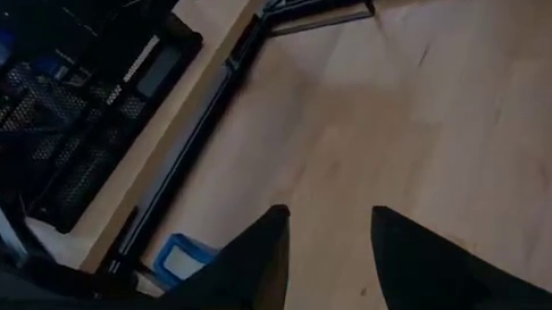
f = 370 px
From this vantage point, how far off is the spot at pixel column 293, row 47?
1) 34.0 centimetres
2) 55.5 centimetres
2
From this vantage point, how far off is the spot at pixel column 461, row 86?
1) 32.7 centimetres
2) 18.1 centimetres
1
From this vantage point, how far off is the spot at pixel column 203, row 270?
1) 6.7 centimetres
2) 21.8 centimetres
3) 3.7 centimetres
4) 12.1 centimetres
1
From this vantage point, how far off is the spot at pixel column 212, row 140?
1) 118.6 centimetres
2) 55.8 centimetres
2
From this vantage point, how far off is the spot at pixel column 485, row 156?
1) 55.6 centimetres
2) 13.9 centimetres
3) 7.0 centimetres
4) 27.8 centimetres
4
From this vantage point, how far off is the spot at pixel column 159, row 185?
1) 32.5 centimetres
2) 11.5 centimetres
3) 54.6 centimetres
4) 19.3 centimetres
3
